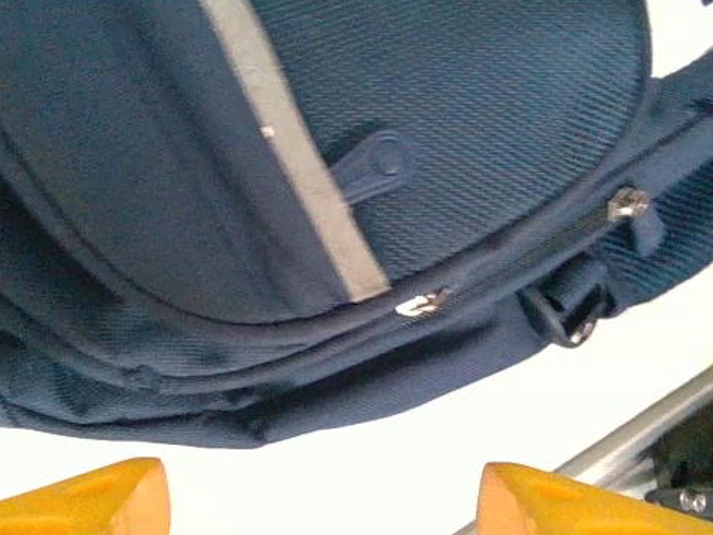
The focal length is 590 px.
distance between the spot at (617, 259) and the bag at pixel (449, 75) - 124 millimeters
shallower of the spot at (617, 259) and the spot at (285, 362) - the spot at (285, 362)
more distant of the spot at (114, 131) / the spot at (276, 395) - the spot at (276, 395)
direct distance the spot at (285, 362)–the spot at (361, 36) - 78 millimeters
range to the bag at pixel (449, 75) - 141 millimeters
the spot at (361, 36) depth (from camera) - 131 millimeters
